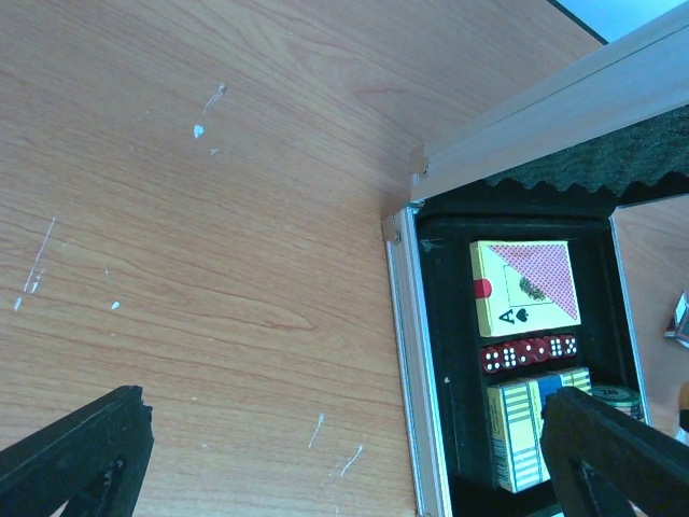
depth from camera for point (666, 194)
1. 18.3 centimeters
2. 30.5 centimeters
2

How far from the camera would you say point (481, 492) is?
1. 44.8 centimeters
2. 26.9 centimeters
2

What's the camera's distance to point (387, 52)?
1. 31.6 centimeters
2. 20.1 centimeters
1

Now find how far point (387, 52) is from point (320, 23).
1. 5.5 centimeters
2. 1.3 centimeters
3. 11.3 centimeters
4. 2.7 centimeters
1

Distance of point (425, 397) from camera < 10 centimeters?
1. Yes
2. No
2

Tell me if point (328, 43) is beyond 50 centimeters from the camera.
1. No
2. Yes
1

